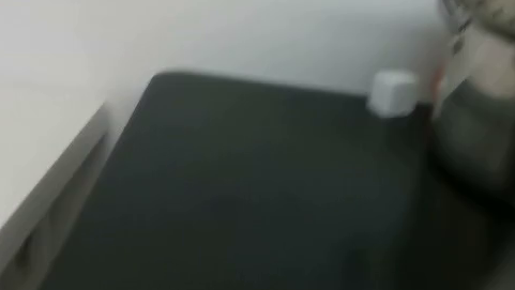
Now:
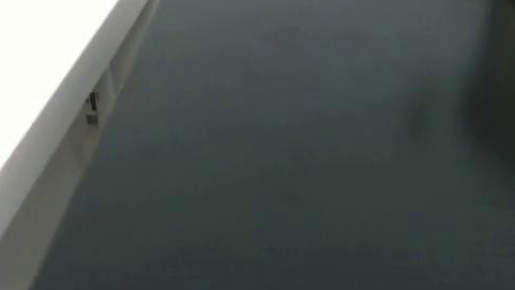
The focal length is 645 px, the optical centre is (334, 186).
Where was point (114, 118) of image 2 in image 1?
[46, 287]
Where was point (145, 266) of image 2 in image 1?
out of view
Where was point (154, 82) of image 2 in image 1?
[92, 249]
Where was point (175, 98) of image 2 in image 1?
[111, 267]
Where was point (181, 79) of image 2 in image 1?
[119, 247]
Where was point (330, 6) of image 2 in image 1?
[271, 177]
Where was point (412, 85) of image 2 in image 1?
[344, 261]
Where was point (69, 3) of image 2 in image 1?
[13, 151]
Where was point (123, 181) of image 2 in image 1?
out of view
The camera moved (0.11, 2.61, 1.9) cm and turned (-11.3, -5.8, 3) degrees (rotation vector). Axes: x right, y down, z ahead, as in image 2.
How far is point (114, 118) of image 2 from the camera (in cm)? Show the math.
In image 1: (46, 287)
Lens distortion: small
Corrected for the turn = (46, 287) rotated by (11.3, 5.8, -3) degrees = (126, 170)
Shift in y = 170 - 118 = 52 px
Pixels from centre = 170 - 186 = -16 px
Depth = (focal length * move down - pixels from centre * move ahead) / shift = (645 * 2.61 - (-16) * 1.9) / 52 = (1683.45 - (-30.4)) / 52 = 1713.85 / 52 = 33.0 cm
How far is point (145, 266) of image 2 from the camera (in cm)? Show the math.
In image 1: out of view, so can't triangulate
Estimated depth: about 26.0 cm
